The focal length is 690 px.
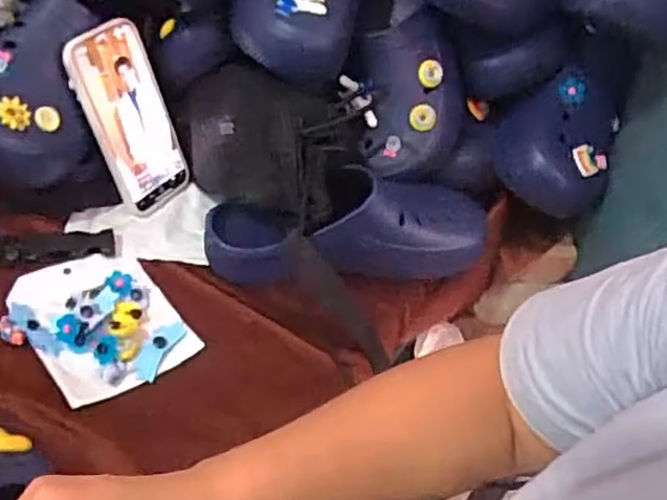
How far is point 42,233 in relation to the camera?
60.8cm

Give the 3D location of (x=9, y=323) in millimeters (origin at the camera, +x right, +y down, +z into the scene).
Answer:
(-264, 60, 535)

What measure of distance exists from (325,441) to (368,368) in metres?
0.221

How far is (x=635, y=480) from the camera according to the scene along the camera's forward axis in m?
0.243

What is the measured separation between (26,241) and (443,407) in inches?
15.78

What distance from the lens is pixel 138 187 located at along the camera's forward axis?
65.9 cm

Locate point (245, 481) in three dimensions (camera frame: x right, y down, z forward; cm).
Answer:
(-4.5, 11.8, 33.8)

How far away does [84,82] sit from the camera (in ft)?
1.975

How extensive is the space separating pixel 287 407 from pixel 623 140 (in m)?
0.463

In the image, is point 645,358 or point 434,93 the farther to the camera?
point 434,93

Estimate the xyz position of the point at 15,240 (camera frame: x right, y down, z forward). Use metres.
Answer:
(-0.286, -0.009, 0.598)

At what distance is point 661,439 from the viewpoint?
0.851 ft

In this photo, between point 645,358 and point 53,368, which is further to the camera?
point 53,368

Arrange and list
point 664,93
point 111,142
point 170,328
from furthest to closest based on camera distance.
point 664,93 → point 111,142 → point 170,328

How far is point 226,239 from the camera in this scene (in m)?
0.620

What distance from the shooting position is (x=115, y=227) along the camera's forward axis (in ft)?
2.115

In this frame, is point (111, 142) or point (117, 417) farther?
point (111, 142)

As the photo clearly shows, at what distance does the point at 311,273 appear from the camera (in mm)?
607

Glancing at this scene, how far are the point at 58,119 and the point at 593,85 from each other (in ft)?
1.709

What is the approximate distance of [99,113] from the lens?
2.033ft

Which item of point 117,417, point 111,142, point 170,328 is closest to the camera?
point 117,417

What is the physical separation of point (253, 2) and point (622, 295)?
0.424 metres

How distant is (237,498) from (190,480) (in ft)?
0.083
